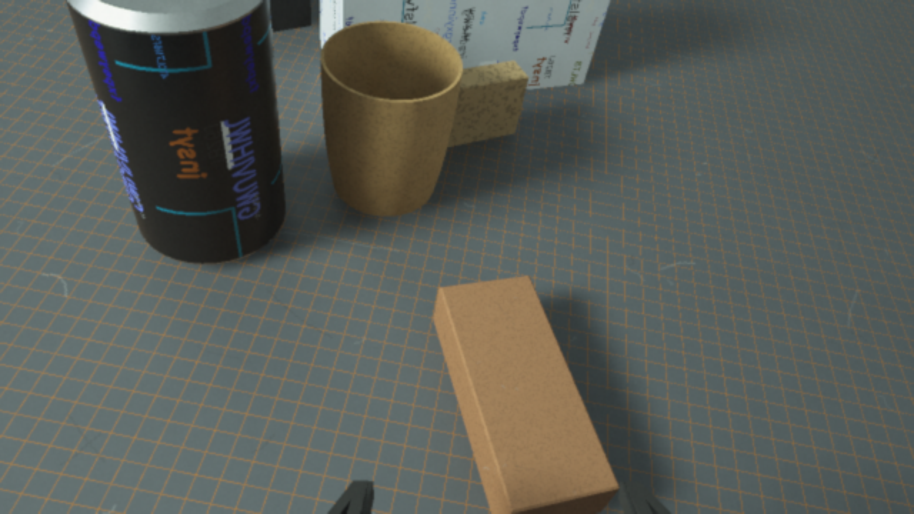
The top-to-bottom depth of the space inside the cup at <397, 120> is 0.065 m.
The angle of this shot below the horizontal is 48°.
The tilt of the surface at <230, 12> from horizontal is 46°.
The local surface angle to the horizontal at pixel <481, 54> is 90°.
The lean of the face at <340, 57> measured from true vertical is 1°.
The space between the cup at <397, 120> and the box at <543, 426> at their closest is 0.062 m.
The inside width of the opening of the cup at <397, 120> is 0.060 m.
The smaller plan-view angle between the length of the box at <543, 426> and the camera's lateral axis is 75°.
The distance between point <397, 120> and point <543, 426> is 0.138 m.
